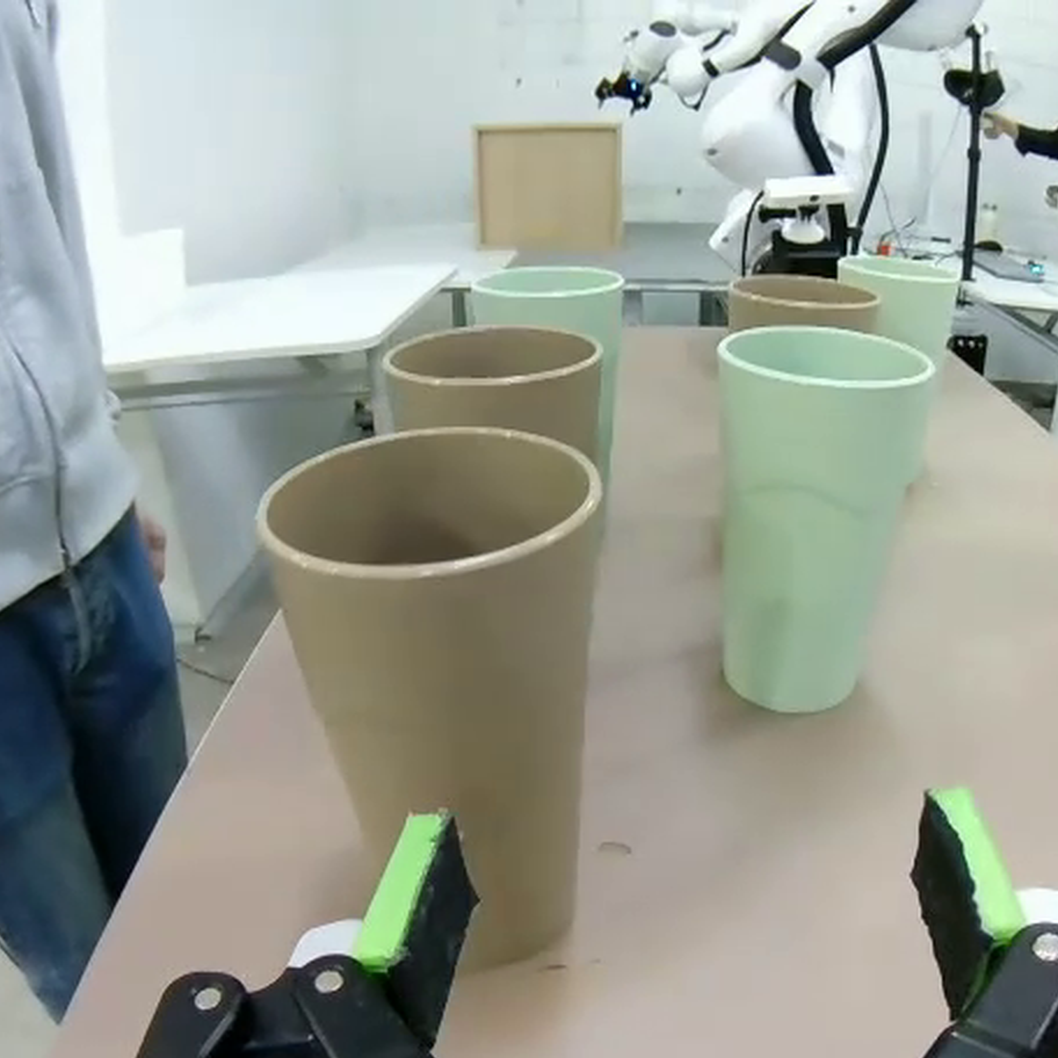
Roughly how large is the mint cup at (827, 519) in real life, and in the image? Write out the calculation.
Real size ≈ 17.1 cm
Edges: (827, 330), (827, 708)
Size in pixels = 708 - 330 = 378 px
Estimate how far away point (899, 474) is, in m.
0.32
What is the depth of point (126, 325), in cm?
120.1
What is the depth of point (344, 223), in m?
3.09
